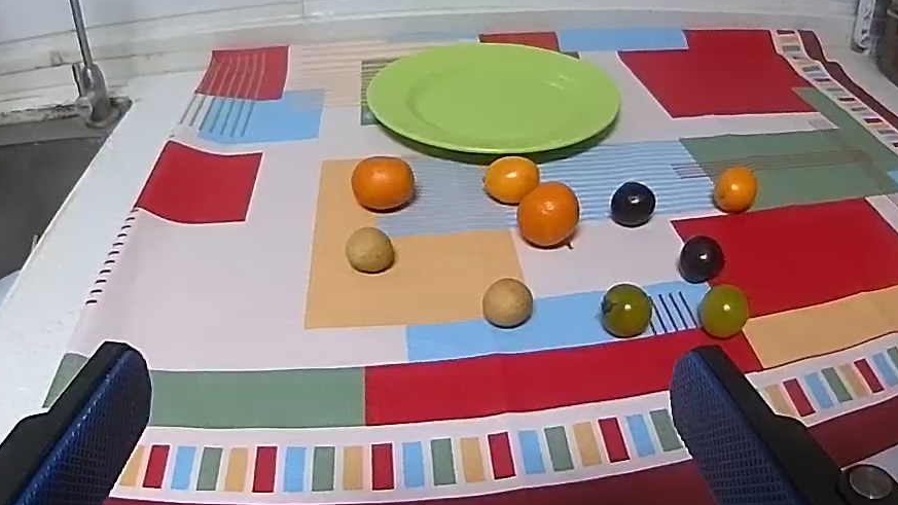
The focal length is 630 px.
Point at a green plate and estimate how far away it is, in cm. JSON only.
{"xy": [471, 95], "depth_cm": 57.0}
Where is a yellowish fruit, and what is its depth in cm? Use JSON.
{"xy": [368, 252], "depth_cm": 36.7}
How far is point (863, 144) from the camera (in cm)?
47.9
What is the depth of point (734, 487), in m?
0.080
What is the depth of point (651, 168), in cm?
46.3
